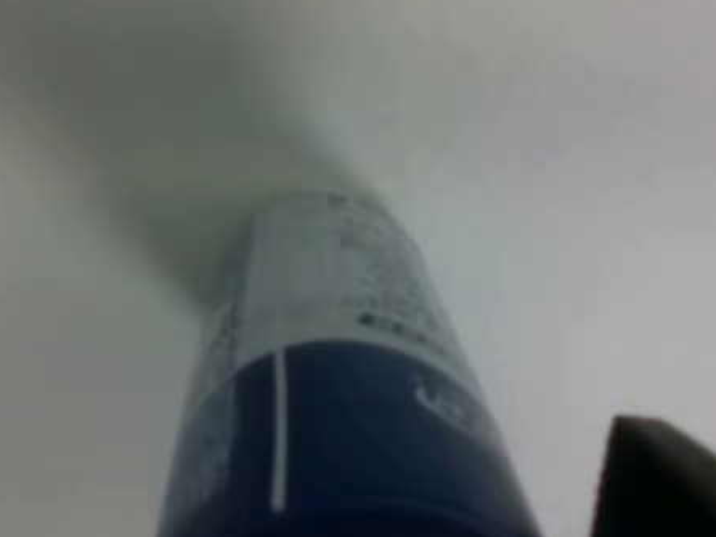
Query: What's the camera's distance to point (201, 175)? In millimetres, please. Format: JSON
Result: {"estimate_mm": 234}
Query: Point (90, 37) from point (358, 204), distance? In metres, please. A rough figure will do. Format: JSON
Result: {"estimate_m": 0.07}
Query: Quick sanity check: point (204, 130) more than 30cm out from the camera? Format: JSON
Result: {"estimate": false}
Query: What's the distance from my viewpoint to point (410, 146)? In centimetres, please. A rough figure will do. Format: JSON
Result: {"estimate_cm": 23}
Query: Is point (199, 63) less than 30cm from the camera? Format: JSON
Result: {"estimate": true}
